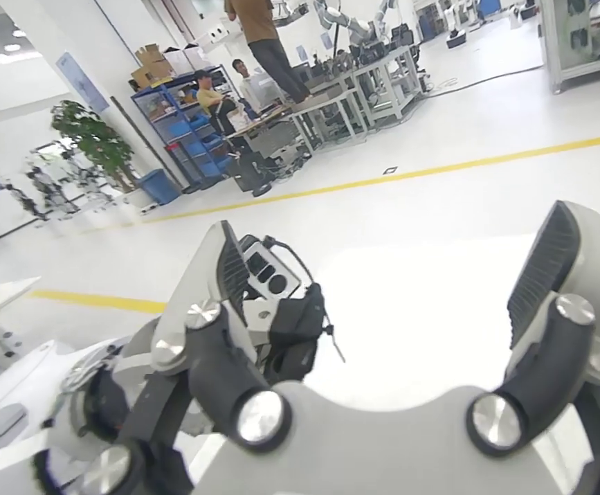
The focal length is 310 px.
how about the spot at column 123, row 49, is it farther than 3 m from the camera yes
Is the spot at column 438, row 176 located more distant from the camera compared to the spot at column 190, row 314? yes
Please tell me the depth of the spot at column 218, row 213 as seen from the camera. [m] 3.87 m
